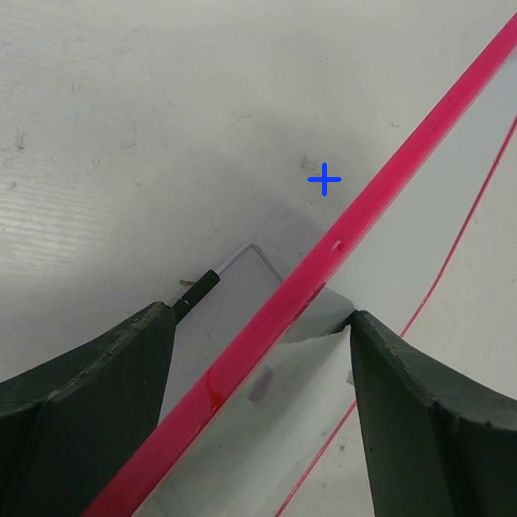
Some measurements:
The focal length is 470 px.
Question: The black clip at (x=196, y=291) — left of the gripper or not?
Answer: yes

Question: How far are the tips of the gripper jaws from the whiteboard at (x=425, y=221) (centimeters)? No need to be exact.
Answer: 7cm

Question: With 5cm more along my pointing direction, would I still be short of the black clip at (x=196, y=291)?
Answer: yes

